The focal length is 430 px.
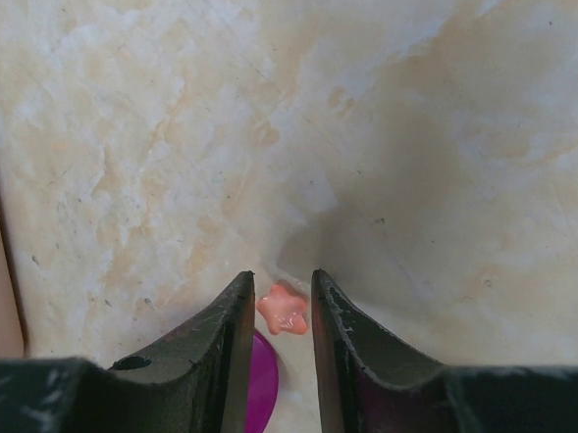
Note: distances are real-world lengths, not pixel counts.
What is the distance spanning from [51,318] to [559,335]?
0.25 meters

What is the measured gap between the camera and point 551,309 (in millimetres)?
118

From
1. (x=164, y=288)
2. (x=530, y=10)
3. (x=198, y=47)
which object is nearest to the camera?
(x=530, y=10)

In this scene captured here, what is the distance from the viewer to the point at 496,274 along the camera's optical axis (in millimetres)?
123

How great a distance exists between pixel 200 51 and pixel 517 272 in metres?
0.12

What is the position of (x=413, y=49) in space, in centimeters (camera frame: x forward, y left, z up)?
(11.7, -3.5, 4.6)

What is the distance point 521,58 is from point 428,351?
92 millimetres

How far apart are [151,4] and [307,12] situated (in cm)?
6.3

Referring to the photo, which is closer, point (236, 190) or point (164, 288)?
point (236, 190)

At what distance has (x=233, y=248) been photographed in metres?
0.17

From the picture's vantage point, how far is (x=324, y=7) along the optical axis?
0.13m

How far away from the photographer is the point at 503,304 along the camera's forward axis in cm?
12.4

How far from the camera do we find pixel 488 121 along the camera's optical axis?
0.372 feet

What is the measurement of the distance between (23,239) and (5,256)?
17mm

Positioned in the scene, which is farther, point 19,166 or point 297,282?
point 19,166

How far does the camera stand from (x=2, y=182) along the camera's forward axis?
0.751 ft

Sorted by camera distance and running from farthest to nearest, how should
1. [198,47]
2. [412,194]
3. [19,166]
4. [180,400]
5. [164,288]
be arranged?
[19,166] > [164,288] > [198,47] > [412,194] > [180,400]

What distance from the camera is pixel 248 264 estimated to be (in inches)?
6.47

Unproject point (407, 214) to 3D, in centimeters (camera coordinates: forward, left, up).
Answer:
(13.0, -3.7, 0.1)

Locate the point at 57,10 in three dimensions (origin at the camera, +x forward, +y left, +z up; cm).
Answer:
(17.7, 9.6, 8.6)

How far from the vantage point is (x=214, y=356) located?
79mm

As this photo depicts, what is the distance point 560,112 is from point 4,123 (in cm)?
24.0

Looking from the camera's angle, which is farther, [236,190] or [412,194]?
[236,190]
